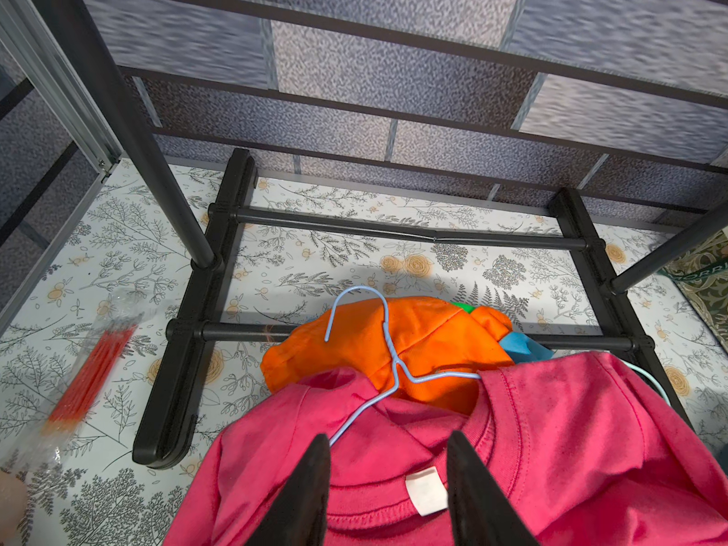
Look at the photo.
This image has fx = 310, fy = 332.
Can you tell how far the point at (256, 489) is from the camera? 8.2 inches
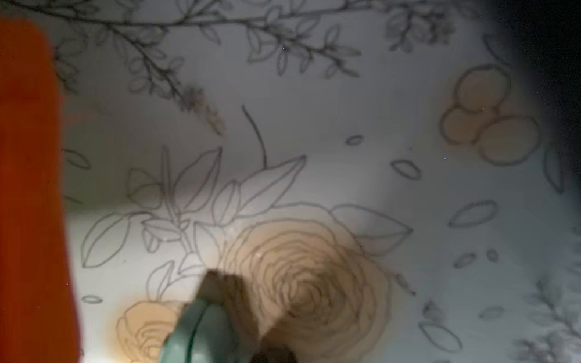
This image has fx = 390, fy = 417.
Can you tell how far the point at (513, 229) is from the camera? 3.0 inches
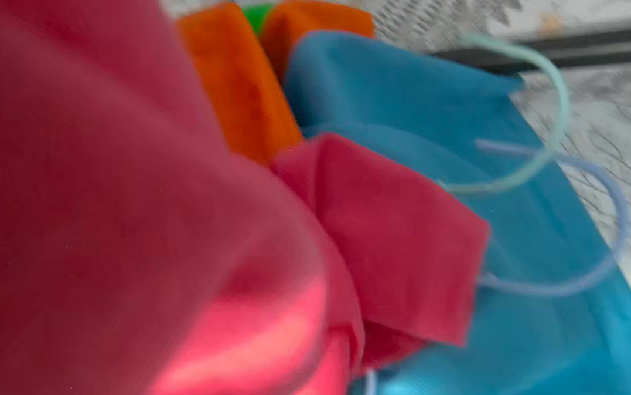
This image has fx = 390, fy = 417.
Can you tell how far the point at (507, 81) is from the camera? 11.2 inches
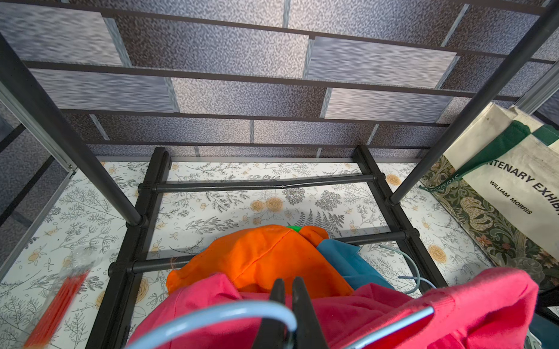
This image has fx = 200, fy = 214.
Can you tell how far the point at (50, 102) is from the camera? 8.6 inches
